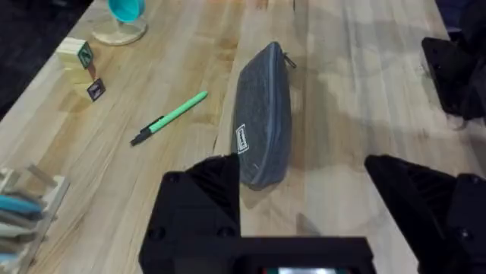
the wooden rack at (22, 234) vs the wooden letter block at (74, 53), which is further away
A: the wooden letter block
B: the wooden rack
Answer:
A
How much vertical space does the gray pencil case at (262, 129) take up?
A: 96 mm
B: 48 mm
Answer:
A
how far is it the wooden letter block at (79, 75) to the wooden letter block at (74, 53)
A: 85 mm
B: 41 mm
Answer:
B
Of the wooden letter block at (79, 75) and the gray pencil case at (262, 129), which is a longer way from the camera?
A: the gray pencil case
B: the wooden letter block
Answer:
B
